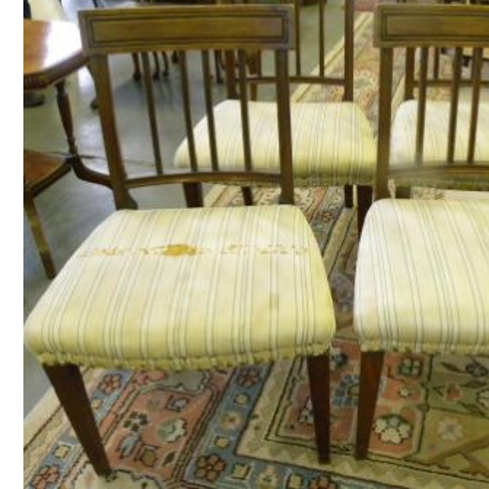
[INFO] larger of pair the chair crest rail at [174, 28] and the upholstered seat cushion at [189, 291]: upholstered seat cushion
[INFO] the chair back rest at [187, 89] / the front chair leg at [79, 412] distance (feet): 2
